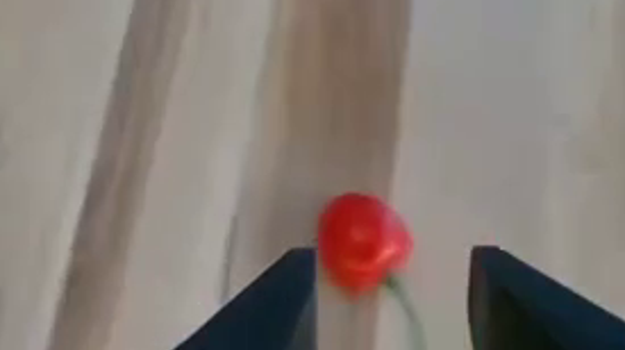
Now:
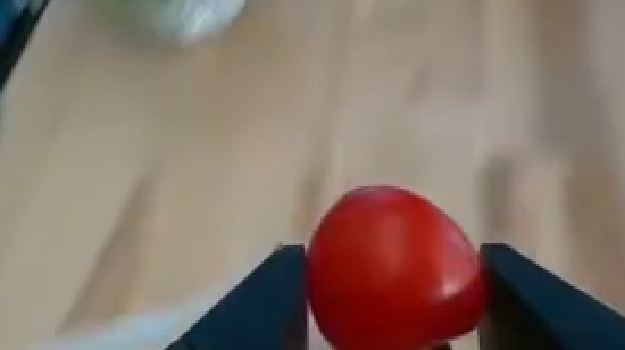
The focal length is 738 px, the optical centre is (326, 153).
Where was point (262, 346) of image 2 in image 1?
on the gripper
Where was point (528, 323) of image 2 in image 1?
on the gripper
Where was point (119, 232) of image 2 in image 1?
out of view
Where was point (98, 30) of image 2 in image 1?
out of view
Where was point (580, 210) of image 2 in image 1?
out of view
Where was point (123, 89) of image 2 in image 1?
out of view
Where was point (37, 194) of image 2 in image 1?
out of view
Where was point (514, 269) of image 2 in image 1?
on the gripper
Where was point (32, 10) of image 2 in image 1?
out of view
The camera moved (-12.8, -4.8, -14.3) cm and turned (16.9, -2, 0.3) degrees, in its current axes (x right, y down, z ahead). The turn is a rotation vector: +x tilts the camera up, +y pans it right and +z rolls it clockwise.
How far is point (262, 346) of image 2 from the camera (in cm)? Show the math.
In image 1: it moves with the camera, so can't triangulate
Depth by eye ≈ 7.3 cm
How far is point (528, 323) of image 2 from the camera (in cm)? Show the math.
In image 1: it moves with the camera, so can't triangulate
Depth by eye ≈ 8.2 cm
